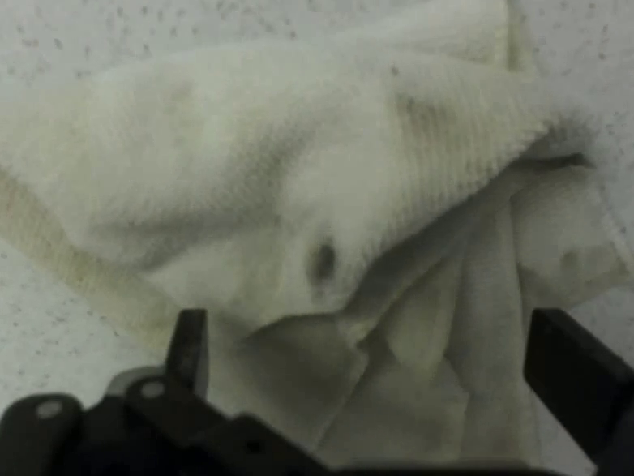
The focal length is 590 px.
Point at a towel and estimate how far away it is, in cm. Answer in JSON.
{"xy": [327, 187], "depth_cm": 15.0}
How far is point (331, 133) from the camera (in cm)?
14.7
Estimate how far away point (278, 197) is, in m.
0.16
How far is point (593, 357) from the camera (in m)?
0.13
